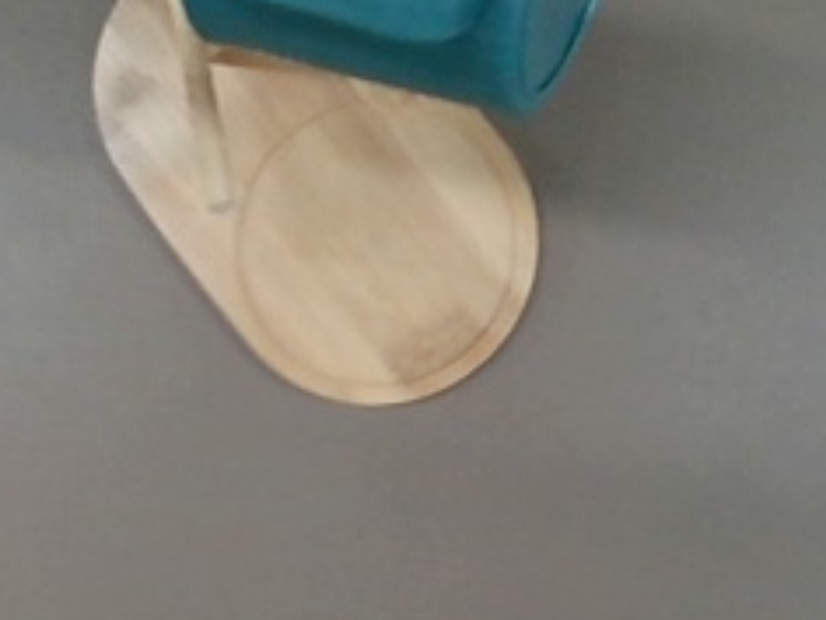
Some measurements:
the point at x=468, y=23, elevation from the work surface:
26 cm
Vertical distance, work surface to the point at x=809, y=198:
0 cm
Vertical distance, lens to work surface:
60 cm
